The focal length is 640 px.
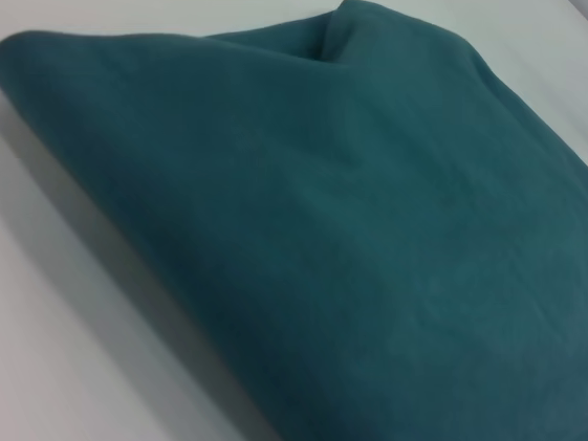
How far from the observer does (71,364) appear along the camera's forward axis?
175 millimetres

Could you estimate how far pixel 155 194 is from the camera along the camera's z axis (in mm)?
196

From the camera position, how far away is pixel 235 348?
19.1 centimetres

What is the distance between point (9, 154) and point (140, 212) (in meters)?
0.048

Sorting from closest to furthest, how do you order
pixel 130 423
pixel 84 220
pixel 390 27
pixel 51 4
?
pixel 130 423, pixel 84 220, pixel 51 4, pixel 390 27

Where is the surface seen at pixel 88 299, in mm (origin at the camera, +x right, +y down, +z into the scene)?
(-60, 23, 189)

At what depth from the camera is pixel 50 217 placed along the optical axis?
0.651 feet

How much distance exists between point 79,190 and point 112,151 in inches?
0.87

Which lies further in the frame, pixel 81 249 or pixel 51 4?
pixel 51 4

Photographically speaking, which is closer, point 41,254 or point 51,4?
point 41,254

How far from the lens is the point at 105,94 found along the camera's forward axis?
20.7cm

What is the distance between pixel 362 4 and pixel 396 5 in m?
0.088

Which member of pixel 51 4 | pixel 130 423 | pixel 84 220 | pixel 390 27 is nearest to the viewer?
pixel 130 423

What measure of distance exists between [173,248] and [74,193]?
42mm

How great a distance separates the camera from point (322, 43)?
33.4 cm

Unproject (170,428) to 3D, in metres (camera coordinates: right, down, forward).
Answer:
(-0.034, 0.058, 0.179)

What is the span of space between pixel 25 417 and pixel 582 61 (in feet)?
1.822

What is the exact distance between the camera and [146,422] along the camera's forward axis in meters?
0.177

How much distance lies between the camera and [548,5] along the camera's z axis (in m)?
0.618

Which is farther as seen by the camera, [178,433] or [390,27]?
[390,27]

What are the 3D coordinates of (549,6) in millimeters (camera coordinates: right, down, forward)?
(246, -206, 620)

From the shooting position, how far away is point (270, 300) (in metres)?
0.192

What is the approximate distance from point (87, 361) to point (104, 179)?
0.179ft
